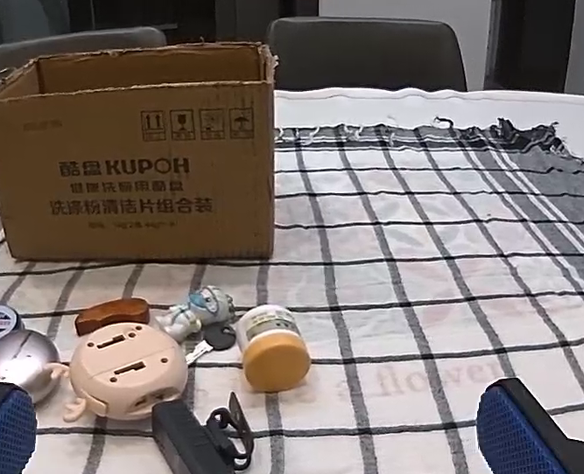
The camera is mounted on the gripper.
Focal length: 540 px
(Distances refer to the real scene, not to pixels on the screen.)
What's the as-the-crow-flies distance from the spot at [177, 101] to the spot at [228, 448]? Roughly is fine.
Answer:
232 mm
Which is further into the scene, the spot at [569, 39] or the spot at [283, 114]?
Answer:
the spot at [569, 39]
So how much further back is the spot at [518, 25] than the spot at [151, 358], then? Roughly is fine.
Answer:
3007 mm
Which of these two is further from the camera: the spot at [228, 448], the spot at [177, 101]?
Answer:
the spot at [177, 101]
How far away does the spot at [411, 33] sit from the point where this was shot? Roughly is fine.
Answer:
926 mm
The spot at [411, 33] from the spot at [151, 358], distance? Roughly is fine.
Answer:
823 mm
